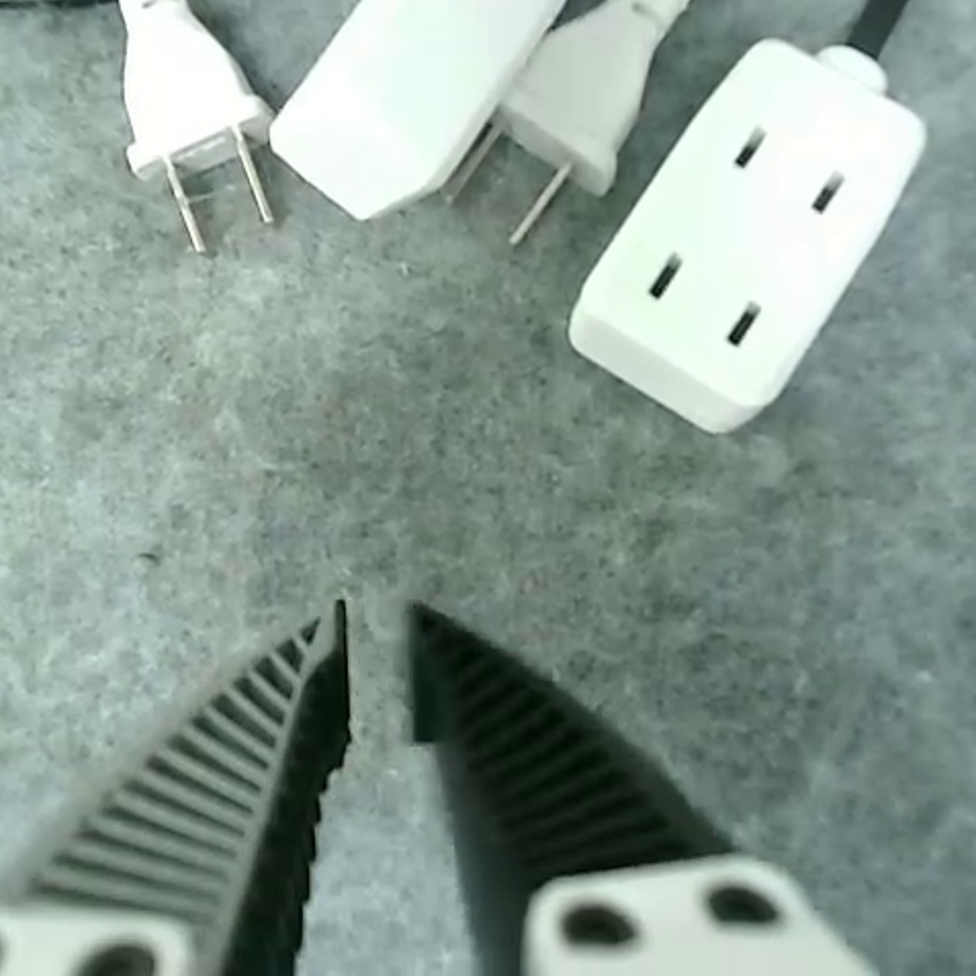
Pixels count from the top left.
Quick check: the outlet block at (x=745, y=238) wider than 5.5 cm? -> no
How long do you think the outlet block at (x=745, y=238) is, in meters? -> approx. 0.052 m
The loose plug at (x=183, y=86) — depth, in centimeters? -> approx. 11.8 cm
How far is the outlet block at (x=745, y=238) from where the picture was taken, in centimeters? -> approx. 10.2 cm
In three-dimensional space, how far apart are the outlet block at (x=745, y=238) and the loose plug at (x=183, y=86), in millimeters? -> approx. 71 mm
